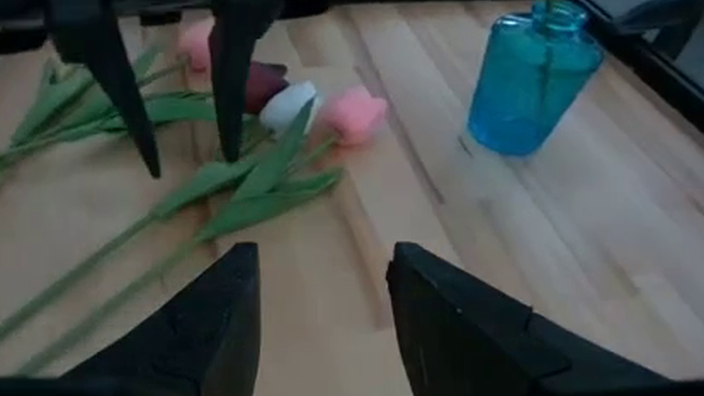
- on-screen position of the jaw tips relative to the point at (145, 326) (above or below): above
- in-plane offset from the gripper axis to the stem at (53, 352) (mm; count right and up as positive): [-115, -112]
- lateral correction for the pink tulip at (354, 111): right
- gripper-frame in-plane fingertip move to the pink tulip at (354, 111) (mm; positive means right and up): [39, -35]
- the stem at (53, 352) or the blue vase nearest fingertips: stem
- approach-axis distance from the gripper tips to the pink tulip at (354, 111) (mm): 260
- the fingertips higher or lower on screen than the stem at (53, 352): higher
